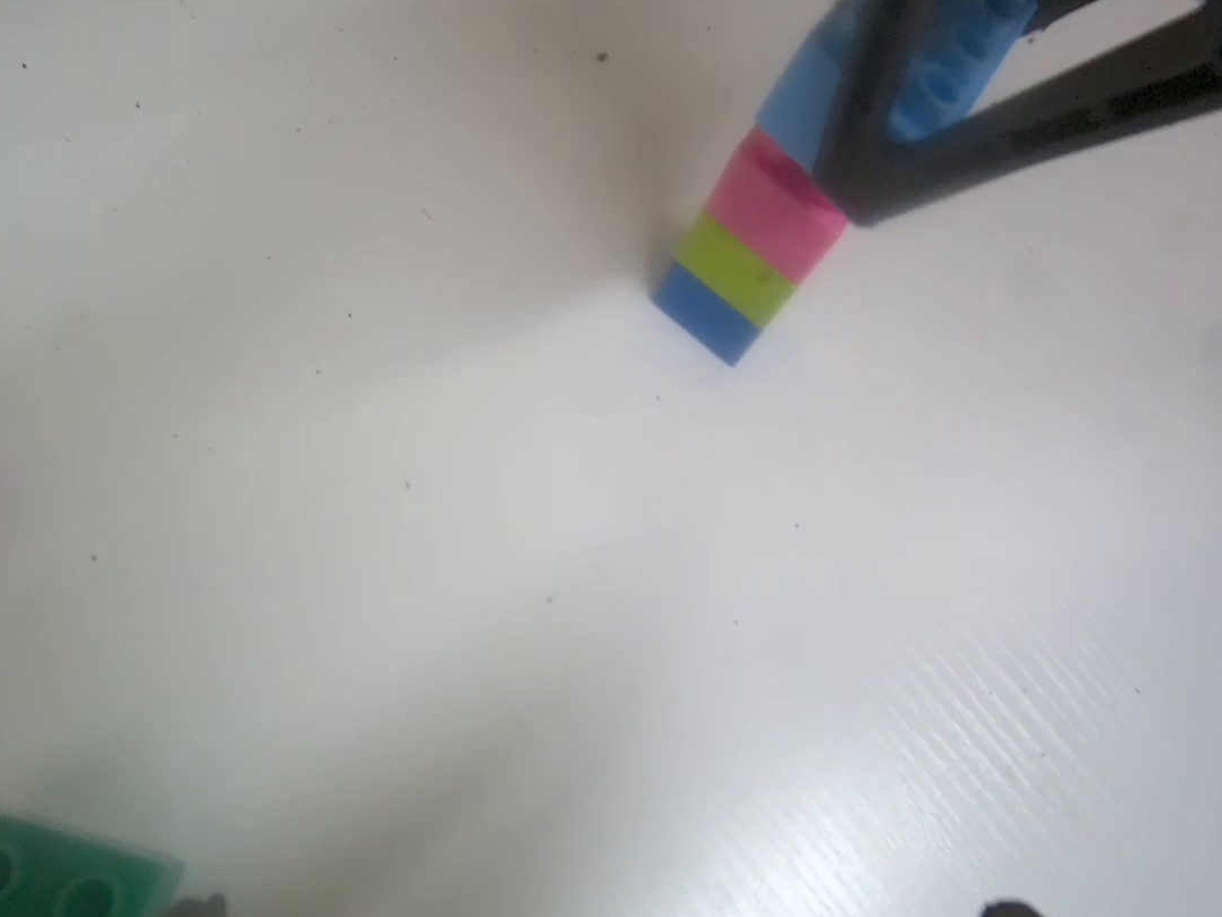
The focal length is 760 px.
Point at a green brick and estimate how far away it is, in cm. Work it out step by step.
Pixel: (715, 255)
Endpoints: (688, 234), (779, 308)
Size in pixels = √((779 - 688)² + (308 - 234)²) = 117 px
Actual size ≈ 3.1 cm
Distance = focal length × actual size / size in pixels = 760 × 3.1 / 117 = 20.1 cm
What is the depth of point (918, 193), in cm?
14.0
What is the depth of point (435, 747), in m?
0.17
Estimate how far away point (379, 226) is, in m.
0.21
